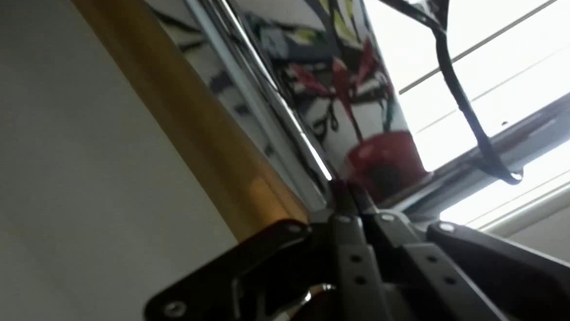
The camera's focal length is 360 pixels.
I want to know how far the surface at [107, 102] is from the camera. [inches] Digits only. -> 44.9
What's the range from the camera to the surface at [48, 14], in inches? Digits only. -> 43.5
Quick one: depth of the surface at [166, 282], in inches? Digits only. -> 45.4
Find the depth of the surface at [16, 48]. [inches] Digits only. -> 44.6
